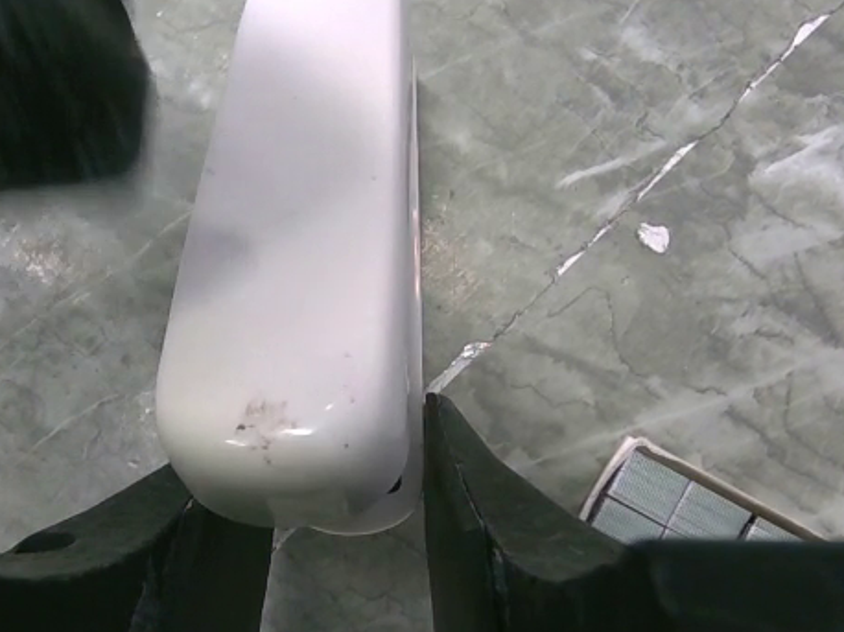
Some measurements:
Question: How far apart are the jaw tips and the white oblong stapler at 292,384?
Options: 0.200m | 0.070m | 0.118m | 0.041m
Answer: 0.070m

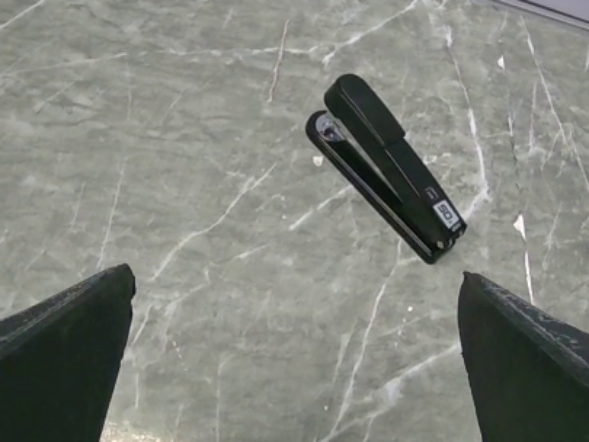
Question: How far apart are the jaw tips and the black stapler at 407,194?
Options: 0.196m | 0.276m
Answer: 0.276m

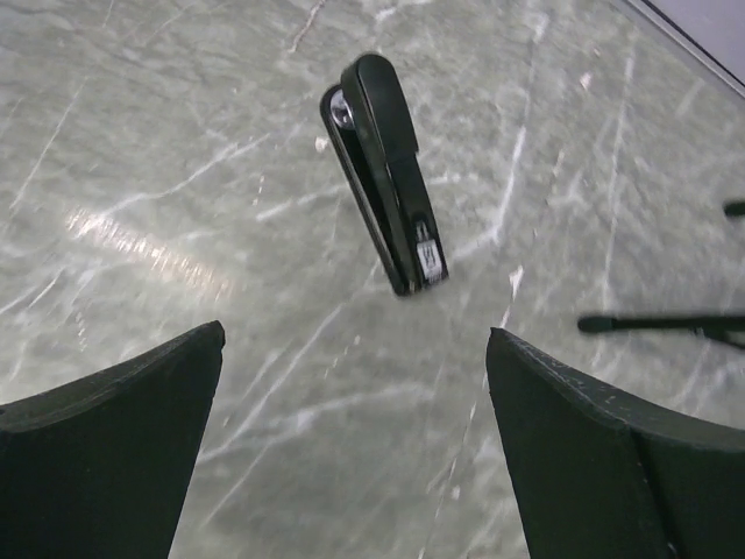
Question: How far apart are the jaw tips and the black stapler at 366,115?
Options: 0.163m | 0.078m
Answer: 0.163m

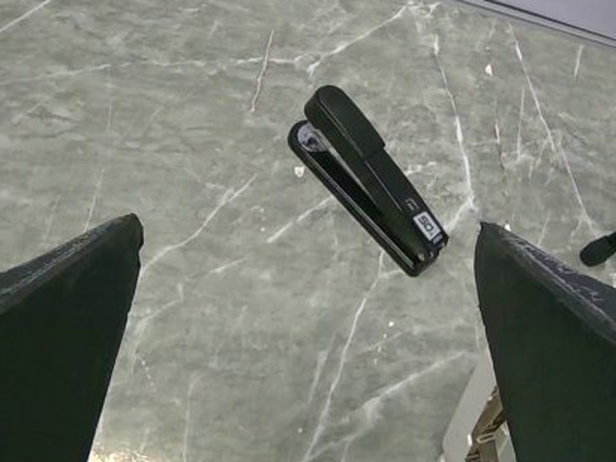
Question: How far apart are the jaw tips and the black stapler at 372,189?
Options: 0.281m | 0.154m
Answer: 0.281m

